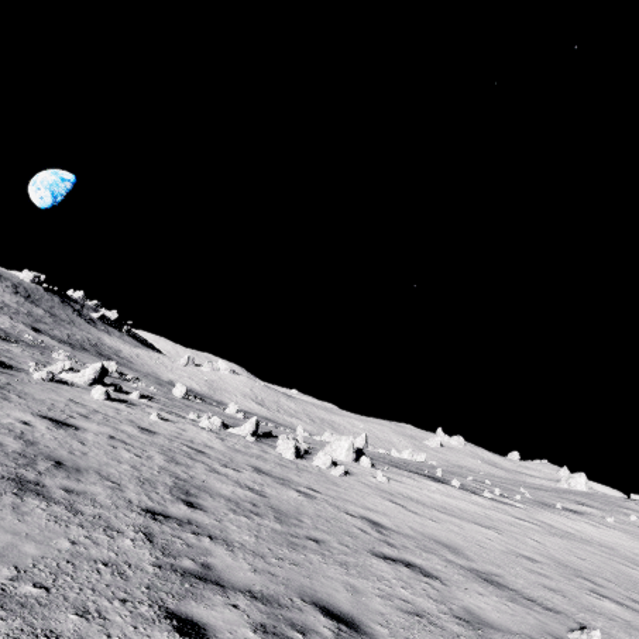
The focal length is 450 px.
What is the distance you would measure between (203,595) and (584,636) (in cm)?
604

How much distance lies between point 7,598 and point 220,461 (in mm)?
9072

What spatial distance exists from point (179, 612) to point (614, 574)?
43.3 feet

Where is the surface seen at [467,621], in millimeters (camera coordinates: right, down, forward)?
(2211, 4513, 6297)

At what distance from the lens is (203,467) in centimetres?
1170

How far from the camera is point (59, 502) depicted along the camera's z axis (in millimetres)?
6724

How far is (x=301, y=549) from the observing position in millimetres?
7507

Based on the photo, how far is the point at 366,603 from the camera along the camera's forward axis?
6.05 m

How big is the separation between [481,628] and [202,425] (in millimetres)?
15764

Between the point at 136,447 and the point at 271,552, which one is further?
the point at 136,447

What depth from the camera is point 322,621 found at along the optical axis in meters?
5.20

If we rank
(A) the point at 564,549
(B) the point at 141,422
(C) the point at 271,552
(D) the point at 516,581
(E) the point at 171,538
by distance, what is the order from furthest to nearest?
(B) the point at 141,422
(A) the point at 564,549
(D) the point at 516,581
(C) the point at 271,552
(E) the point at 171,538

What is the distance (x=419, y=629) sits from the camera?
5.65m

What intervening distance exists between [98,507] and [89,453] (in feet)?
11.3

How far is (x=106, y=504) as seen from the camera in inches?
283

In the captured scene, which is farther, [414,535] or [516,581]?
[414,535]

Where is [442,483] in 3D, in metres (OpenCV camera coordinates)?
(5.88, 7.88, 20.55)

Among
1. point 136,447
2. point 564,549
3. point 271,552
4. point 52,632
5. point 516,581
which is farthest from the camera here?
point 564,549

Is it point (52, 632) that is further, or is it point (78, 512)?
point (78, 512)

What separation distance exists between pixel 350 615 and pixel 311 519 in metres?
4.02

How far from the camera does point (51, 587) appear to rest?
4.48 meters

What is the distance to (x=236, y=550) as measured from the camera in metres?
6.71

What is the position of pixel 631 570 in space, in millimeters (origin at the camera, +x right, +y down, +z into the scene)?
(9893, 8028, 13055)
